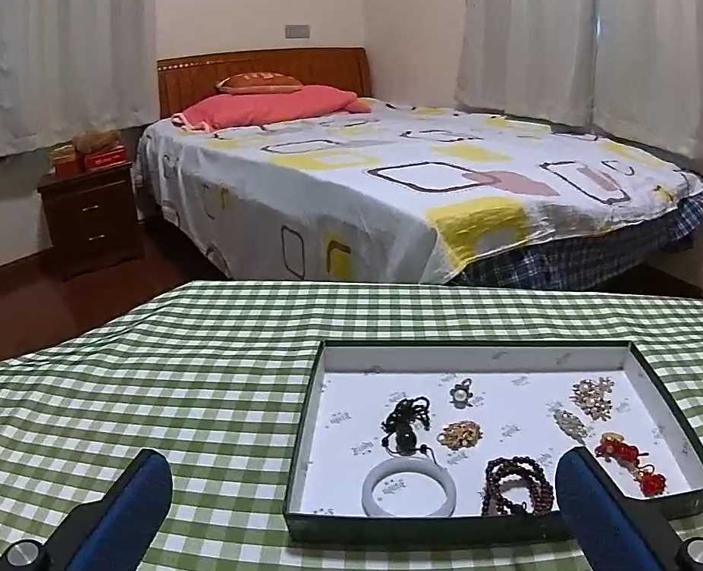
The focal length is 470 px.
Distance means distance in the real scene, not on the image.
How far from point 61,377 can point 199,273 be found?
1510mm

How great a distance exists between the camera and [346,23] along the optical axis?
8.925 feet

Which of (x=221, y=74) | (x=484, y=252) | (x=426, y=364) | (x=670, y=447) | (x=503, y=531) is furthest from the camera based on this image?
(x=221, y=74)

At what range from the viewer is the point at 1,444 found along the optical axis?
0.349m

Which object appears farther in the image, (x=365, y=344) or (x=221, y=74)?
(x=221, y=74)

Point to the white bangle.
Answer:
(409, 487)

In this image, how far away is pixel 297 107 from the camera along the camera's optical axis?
7.024 ft

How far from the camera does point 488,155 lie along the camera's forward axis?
1188mm

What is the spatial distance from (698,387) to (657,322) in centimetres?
17.6

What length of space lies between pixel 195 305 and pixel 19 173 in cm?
202.5

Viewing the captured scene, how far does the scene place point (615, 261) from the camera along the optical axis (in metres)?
1.070

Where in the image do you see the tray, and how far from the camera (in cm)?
(485,528), 26.2 cm

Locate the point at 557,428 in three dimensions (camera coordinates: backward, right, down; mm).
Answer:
(-369, 182, 124)

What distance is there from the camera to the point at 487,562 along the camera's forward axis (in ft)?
0.851

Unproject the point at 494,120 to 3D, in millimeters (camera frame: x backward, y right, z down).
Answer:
(-1946, 635, -749)

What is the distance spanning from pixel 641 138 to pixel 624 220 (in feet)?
2.586

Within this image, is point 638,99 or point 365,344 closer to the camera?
point 365,344

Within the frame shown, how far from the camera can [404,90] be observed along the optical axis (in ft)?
8.756

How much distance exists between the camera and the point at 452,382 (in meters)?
0.437
